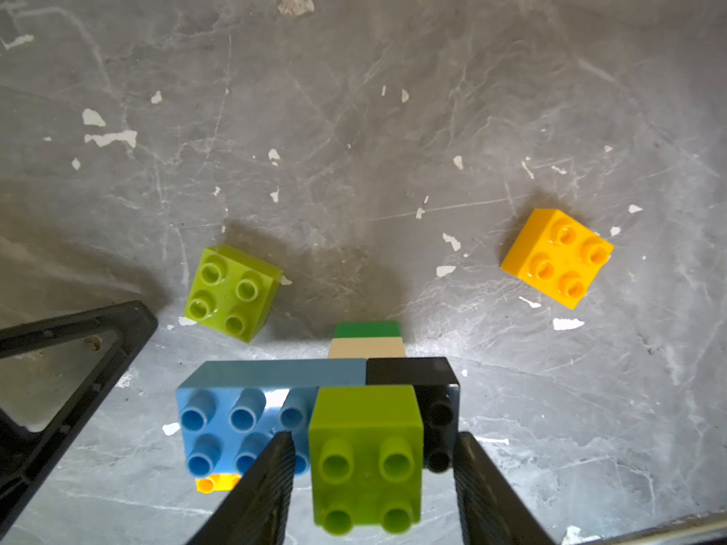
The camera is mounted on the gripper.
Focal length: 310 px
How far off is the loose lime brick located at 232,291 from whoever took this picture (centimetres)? 13.7 centimetres
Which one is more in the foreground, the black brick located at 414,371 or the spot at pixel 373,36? The black brick located at 414,371
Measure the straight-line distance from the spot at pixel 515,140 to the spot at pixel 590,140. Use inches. 1.5 inches
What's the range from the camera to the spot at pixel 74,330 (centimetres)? 12.7 centimetres
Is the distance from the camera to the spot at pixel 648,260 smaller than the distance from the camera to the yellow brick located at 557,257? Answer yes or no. No
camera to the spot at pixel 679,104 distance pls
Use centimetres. 14.3 centimetres
